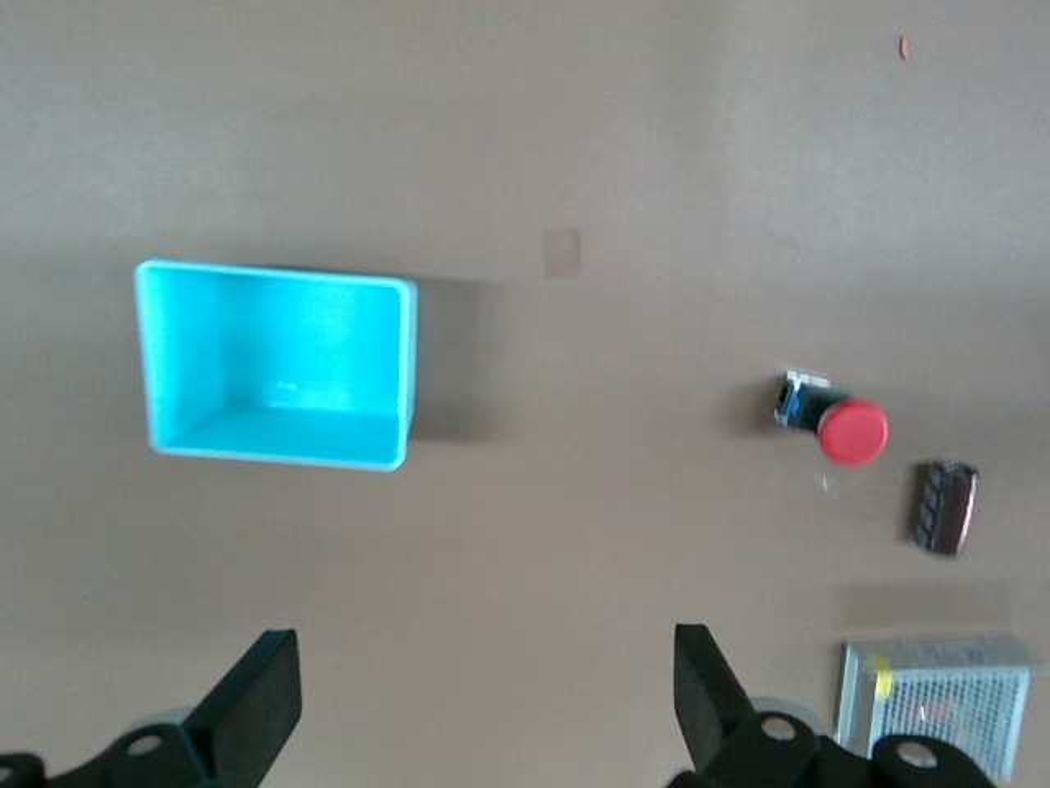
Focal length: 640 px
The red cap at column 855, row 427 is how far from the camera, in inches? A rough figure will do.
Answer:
14 inches
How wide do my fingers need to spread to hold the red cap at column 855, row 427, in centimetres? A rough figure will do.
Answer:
4 centimetres
